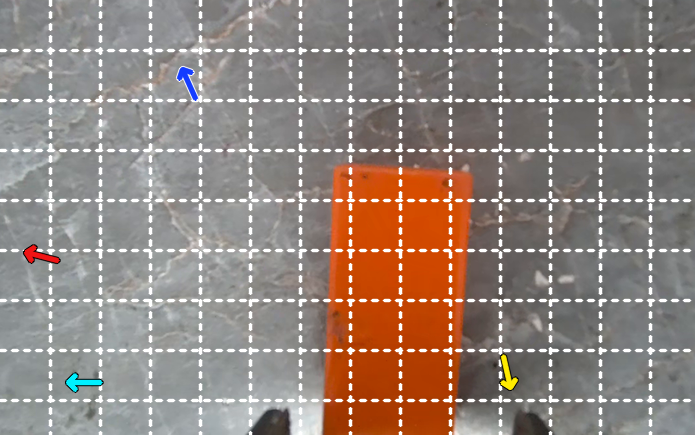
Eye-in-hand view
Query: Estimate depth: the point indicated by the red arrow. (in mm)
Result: 130 mm
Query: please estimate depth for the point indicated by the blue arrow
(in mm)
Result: 113 mm
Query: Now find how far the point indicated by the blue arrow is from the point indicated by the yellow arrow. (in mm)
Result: 109 mm
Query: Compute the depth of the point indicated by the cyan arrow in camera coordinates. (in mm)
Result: 133 mm
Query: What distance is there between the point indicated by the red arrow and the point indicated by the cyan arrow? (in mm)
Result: 35 mm
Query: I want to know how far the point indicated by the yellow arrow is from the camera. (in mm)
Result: 105 mm
